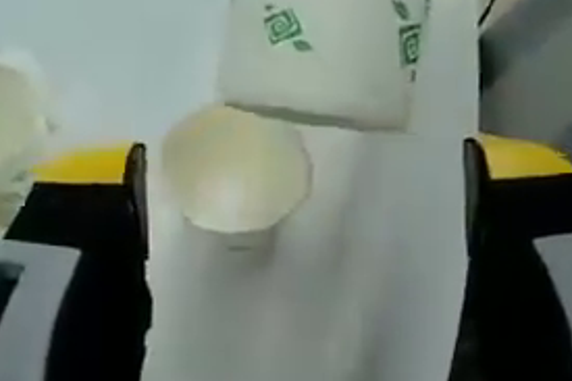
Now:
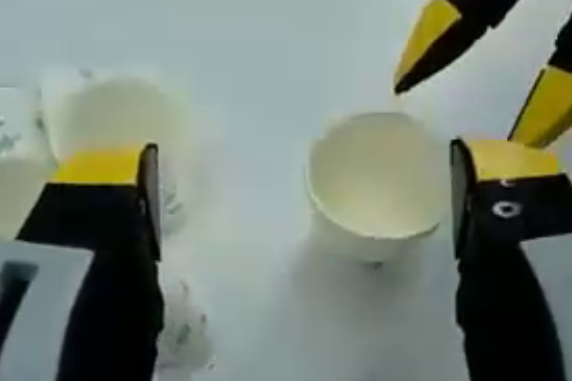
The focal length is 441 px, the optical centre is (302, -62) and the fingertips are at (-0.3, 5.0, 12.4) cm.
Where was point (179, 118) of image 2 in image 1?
[42, 102]
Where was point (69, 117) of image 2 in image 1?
out of view
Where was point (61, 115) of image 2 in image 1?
out of view
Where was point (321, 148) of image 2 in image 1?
[176, 134]
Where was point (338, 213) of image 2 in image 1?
[189, 199]
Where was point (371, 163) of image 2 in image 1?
[224, 151]
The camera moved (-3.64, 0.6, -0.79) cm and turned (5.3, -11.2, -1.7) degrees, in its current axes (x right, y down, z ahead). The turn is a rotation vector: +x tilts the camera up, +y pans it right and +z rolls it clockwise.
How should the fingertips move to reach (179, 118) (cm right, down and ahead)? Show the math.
In image 1: (42, 102)
Lens distortion: too large to triangulate
Estimated depth ~ 21.7 cm
Right of the camera ~ -6.6 cm
Down from the camera ~ 9.7 cm
From the fingertips = (right, down, depth) - fingertips = (-6.6, 9.7, 21.7) - (-0.3, 5.0, 12.4) = (-6.3, 4.7, 9.3) cm
Between the fingers? no
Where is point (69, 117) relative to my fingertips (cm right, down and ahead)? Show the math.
In image 1: out of view, so can't triangulate
Estimated depth ~ 20.4 cm
Right of the camera ~ -12.8 cm
Down from the camera ~ 9.9 cm
From the fingertips = (right, down, depth) - fingertips = (-12.8, 9.9, 20.4) - (-0.3, 5.0, 12.4) = (-12.5, 4.9, 8.0) cm
Between the fingers? no
